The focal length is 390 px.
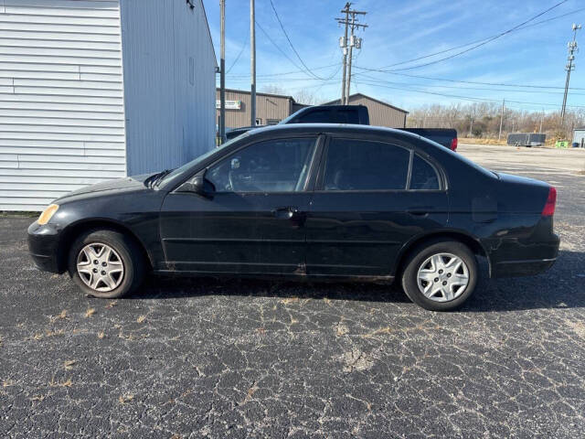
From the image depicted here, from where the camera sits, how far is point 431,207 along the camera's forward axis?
11.2ft

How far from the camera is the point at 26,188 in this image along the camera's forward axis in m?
7.16

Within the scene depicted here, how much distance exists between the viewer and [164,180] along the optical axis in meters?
3.64

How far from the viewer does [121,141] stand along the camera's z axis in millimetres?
7270

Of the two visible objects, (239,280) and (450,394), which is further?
(239,280)

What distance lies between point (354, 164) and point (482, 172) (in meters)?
1.17

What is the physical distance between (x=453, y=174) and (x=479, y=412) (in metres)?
1.95

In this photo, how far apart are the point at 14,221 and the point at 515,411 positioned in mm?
7406

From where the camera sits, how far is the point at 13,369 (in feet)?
8.46

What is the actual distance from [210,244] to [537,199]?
2.93 metres

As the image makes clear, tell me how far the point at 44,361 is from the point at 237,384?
1355 mm

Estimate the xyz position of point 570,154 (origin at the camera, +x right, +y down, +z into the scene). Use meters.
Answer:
(29.35, -6.89, 41.38)

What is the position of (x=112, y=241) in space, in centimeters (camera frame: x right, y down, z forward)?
(-161, 20, 353)

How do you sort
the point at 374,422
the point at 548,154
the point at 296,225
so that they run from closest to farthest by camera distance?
the point at 374,422 < the point at 296,225 < the point at 548,154

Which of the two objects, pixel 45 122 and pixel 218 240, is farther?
pixel 45 122

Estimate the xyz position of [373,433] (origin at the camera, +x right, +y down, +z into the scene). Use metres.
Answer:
(0.44, 1.16, 2.13)

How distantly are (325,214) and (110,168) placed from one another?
5425 mm

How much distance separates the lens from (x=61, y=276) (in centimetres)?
419

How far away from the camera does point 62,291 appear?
383cm

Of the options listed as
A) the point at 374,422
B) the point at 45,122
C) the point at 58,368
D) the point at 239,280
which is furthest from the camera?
the point at 45,122

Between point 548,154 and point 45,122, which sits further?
point 548,154

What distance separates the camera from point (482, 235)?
3430mm

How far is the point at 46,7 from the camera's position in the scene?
6.71m
